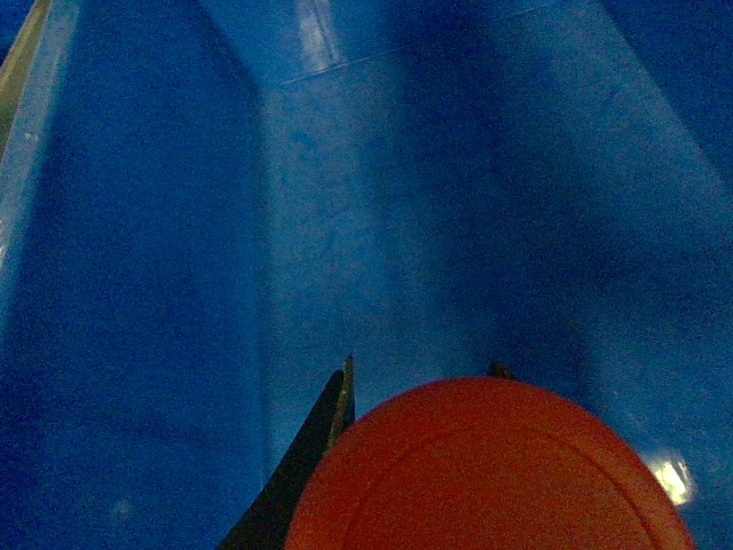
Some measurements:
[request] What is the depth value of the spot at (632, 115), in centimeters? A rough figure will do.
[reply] The camera is 33 cm from the spot at (632, 115).
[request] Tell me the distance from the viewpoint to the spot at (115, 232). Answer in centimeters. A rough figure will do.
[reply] About 20 cm.
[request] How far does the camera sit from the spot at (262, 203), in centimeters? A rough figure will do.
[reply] The depth is 36 cm.
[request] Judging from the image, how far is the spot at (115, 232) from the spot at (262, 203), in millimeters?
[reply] My estimate is 172 mm.
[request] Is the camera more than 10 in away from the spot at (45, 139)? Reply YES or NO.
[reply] NO
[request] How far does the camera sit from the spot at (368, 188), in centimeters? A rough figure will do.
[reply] 35 cm from the camera.
